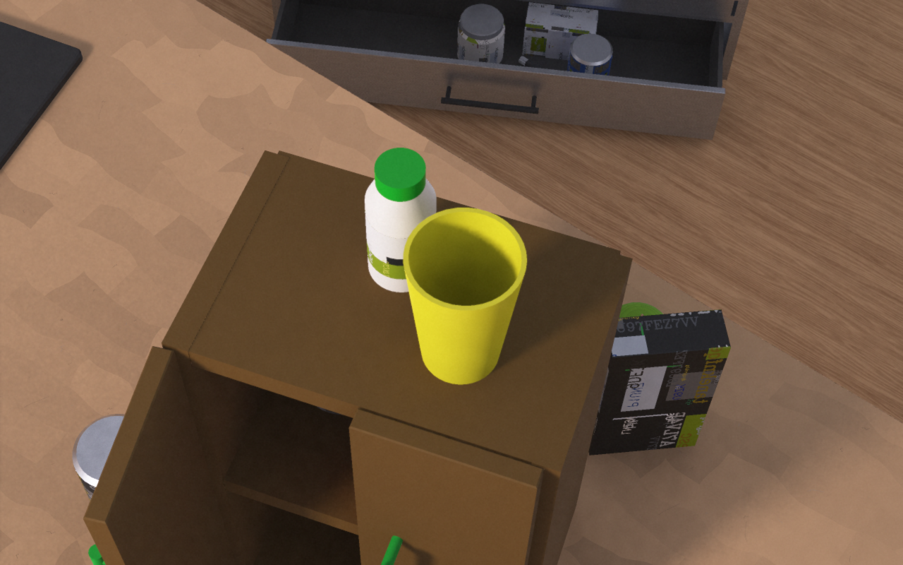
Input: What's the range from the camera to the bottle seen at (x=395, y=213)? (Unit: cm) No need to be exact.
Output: 83
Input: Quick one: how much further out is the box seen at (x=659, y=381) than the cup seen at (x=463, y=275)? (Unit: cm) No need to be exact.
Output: 31
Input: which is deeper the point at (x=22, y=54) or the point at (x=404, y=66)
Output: point at (x=404, y=66)
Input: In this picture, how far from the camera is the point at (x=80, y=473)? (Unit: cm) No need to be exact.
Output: 111
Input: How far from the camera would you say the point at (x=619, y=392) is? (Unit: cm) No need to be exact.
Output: 117
